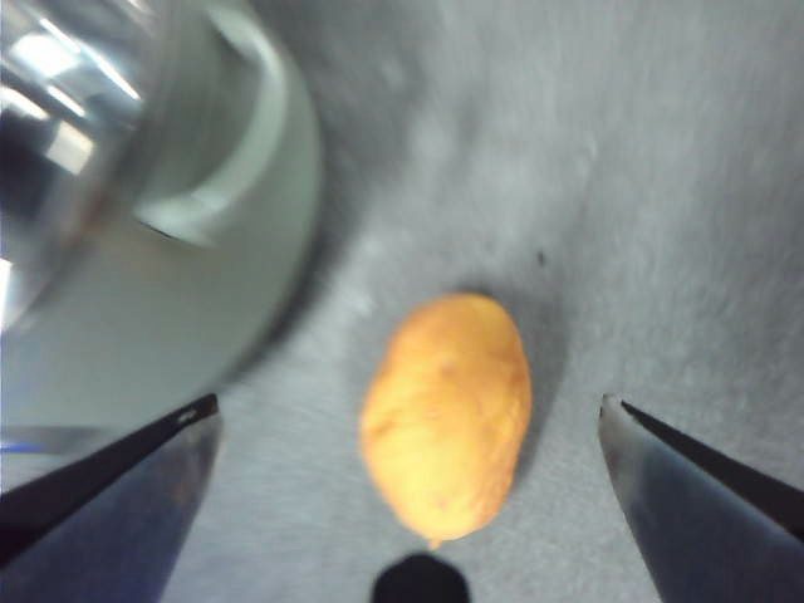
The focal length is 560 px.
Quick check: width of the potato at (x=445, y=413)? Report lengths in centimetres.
6.3 cm
